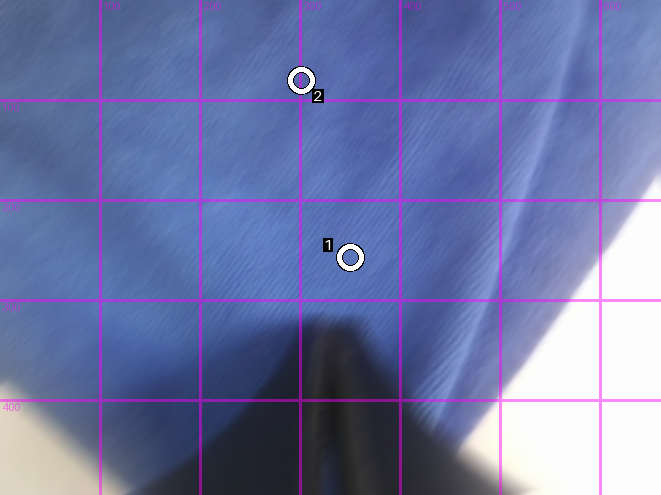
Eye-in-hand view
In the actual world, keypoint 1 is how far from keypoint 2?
1.9 inches

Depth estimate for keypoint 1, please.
4.9 inches

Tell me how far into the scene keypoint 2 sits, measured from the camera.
5.2 inches

